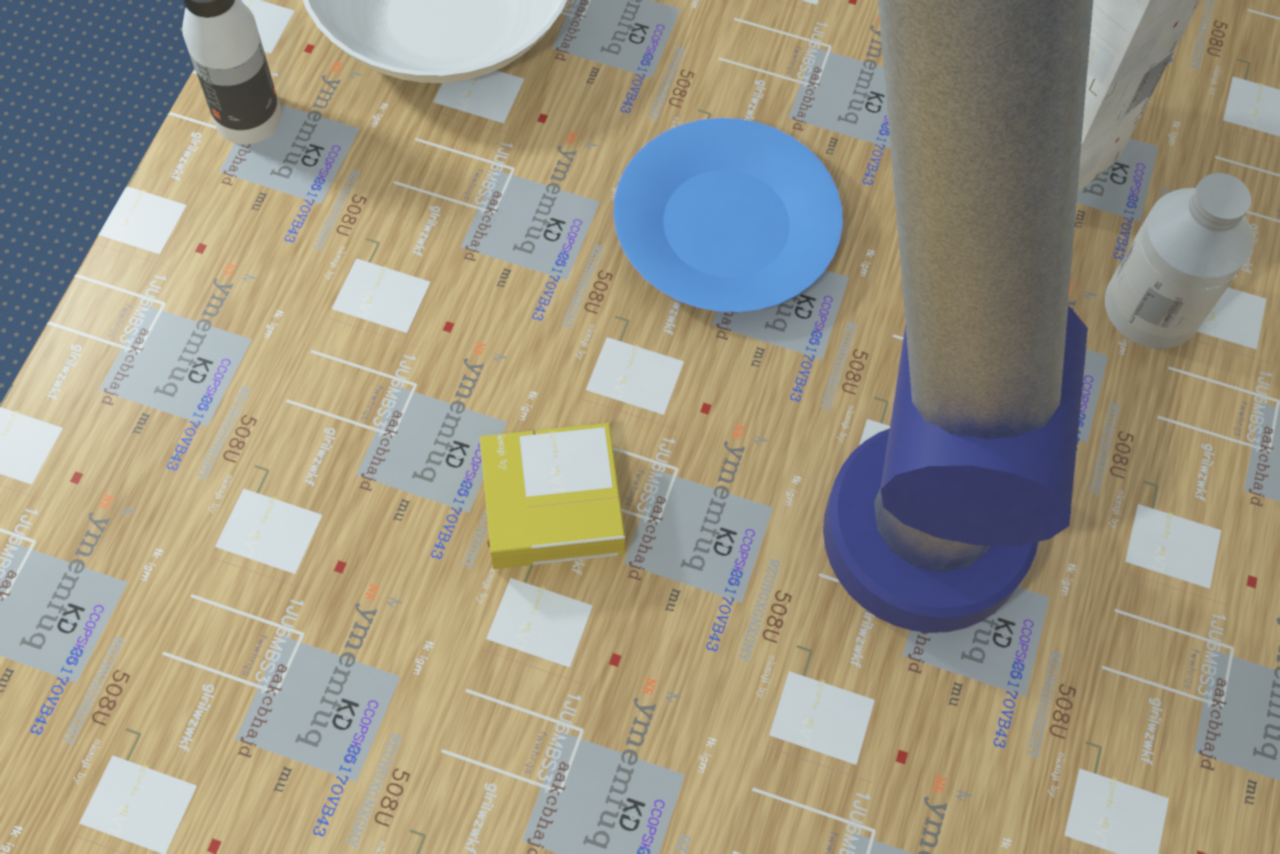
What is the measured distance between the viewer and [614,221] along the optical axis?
982 mm

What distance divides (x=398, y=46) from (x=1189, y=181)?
520 mm

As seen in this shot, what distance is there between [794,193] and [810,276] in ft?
0.215

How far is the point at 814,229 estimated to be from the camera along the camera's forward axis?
989mm

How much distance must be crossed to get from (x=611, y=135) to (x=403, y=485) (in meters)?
0.273

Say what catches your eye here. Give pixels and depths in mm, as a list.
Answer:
- bottle [1181, 262]: 897 mm

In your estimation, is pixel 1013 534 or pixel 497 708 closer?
pixel 1013 534

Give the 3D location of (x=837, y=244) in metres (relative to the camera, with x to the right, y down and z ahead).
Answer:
(0.121, -0.112, 0.979)

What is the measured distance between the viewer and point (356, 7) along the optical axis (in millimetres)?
1053

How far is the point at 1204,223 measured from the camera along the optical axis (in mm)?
880

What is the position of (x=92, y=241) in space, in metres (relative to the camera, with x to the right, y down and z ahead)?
(-0.641, -0.217, 1.872)

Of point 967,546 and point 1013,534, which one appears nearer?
point 1013,534

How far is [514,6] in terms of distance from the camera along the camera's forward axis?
3.493 ft

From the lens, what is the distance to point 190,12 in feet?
3.028

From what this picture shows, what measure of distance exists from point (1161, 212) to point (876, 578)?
0.267 m

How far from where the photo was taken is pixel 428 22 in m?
1.059

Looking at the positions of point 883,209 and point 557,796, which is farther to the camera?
point 883,209

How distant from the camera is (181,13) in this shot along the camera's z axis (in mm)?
2019
